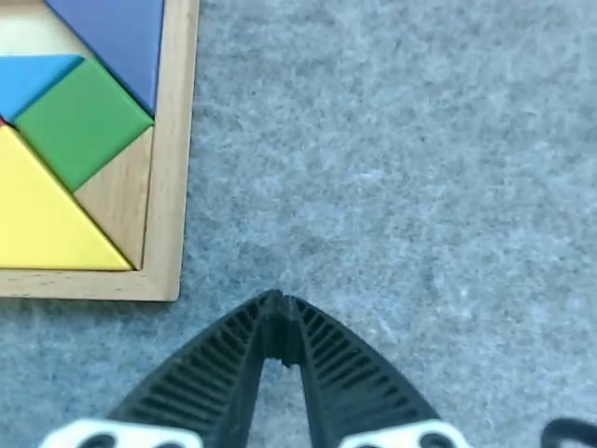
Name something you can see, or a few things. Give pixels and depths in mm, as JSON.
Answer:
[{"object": "small triangle", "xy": [116, 201], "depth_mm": 138}, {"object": "green square", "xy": [83, 121], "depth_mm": 141}]

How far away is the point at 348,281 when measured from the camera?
13.9 centimetres

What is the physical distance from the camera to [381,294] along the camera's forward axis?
13.7 centimetres

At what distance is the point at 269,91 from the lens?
151 millimetres

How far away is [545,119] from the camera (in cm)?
14.4

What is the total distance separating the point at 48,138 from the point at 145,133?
3.2cm

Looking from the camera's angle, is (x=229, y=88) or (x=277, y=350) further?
(x=229, y=88)

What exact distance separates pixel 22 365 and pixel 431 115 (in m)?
0.161

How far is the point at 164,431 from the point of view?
0.076 metres

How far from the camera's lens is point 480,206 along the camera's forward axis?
141mm

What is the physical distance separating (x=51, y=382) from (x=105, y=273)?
4.0cm

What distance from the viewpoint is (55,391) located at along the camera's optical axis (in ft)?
0.447

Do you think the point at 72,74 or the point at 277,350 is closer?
the point at 277,350

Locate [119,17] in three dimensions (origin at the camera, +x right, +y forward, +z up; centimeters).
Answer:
(-6.7, 14.8, 7.3)

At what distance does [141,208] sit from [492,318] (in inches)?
4.66

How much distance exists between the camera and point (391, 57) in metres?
0.150

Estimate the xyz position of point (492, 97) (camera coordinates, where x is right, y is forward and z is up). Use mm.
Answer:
(63, 146, 44)

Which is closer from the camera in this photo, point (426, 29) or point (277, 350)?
point (277, 350)
